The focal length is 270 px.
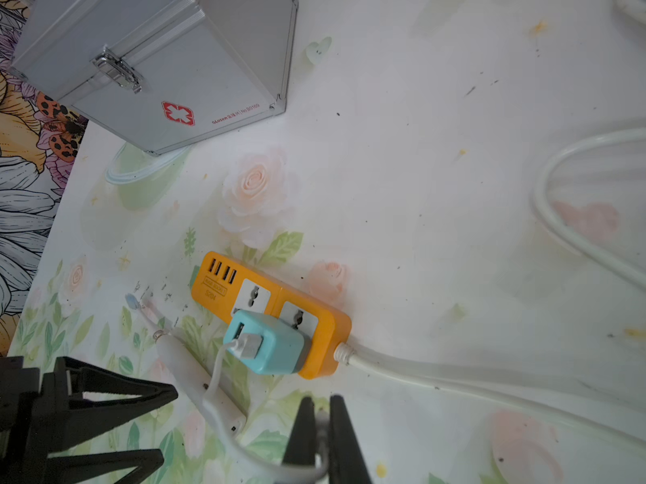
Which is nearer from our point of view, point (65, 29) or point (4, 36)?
point (65, 29)

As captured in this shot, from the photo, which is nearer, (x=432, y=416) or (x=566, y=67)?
(x=432, y=416)

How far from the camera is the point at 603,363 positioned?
0.499ft

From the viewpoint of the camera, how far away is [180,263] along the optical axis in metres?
0.342

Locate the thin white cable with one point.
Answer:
(213, 378)

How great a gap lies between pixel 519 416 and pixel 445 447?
0.160ft

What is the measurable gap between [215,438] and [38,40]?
15.34 inches

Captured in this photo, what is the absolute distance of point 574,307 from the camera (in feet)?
0.539

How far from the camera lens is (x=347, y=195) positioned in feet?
0.844

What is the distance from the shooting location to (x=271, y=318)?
20.1 cm

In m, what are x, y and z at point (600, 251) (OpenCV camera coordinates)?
(0.167, 0.006, 0.165)

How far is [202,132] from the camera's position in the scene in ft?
1.217

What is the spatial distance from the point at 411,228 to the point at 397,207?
22 millimetres

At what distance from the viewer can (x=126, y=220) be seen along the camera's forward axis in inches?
16.84

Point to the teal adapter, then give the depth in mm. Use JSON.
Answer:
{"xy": [271, 343], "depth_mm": 169}

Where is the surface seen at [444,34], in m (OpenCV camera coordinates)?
(0.111, -0.178, 0.257)

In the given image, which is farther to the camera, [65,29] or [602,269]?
[65,29]

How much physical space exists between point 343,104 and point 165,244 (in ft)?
0.931

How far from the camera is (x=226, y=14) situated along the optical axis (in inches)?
9.78
